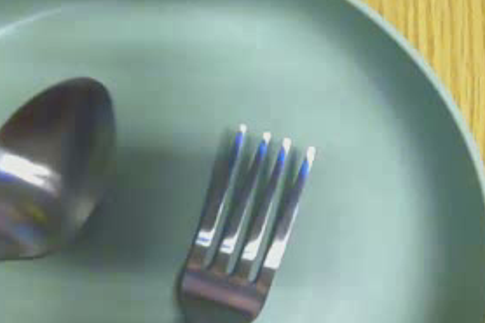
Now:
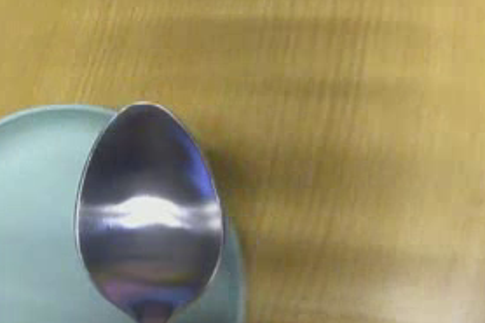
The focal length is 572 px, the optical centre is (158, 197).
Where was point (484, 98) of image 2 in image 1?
out of view
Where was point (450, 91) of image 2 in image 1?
out of view
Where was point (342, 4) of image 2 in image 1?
out of view
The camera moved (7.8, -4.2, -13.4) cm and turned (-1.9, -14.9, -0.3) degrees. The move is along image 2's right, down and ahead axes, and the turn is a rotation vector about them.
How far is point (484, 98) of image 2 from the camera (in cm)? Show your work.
In image 1: out of view, so can't triangulate
Estimated depth ≈ 24.5 cm
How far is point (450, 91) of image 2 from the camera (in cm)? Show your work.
In image 1: out of view, so can't triangulate
Estimated depth ≈ 25.2 cm
